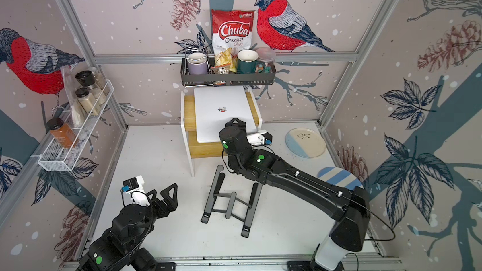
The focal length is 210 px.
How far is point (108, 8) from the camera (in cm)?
81.0
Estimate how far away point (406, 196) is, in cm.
74.2
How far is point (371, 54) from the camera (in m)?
0.905
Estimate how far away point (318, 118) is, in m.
1.268
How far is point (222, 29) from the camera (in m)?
0.787
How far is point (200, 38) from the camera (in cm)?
92.0
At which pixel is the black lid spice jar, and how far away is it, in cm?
(86, 78), 79.1 cm
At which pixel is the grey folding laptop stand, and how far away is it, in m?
(228, 204), 0.863 m
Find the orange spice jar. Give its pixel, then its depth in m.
(60, 131), 0.664 m
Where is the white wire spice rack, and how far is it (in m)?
(67, 146), 0.665 m
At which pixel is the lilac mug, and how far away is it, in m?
(197, 62), 0.822 m
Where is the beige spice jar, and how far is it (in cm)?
(87, 100), 77.2 cm
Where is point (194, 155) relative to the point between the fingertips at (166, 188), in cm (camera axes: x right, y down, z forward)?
7.3, -9.5, 20.4
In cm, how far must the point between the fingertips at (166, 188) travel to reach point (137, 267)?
24.7
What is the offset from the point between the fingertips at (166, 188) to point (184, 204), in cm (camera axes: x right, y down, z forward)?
3.0, 12.1, 22.4
